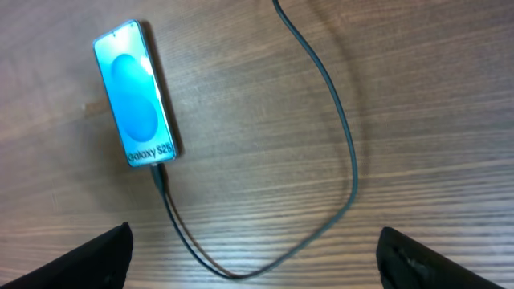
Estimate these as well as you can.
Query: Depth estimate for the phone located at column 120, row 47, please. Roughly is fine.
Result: 0.27 m
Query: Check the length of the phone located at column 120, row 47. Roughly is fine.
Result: 0.14 m
